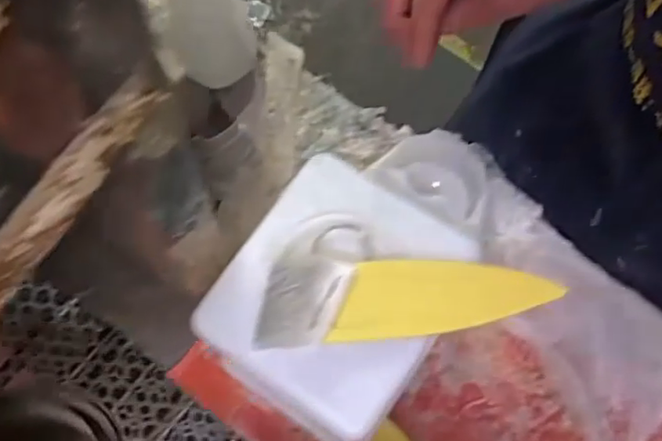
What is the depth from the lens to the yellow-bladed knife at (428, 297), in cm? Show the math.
Edge pixels: (263, 295), (565, 293)
True size parallel to the image plane ≈ 13.4 cm
Size in pixels = √((565 - 263)² + (295 - 293)²) = 302 px
Focal length ≈ 570 px
Distance = focal length · true size / size in pixels = 570 · 13.4 / 302 = 25.3 cm
